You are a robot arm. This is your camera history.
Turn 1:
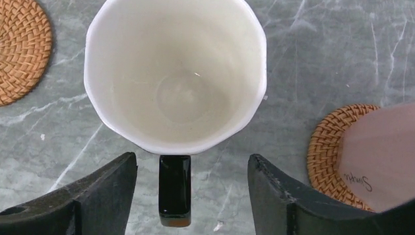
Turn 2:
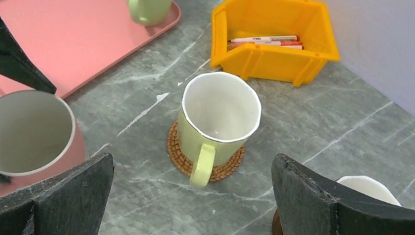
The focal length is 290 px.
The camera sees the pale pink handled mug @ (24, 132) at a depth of 0.28 meters.
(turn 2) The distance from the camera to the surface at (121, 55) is 0.44 meters.
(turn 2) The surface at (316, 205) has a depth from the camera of 0.09 meters.
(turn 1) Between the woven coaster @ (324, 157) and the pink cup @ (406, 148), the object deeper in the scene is the woven coaster.
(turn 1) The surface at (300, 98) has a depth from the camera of 0.25 meters.
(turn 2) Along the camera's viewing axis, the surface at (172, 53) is 0.46 meters out.
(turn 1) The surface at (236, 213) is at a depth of 0.24 meters.
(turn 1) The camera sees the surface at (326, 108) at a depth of 0.25 meters.
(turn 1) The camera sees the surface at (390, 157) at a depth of 0.16 meters.
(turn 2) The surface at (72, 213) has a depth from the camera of 0.10 meters.
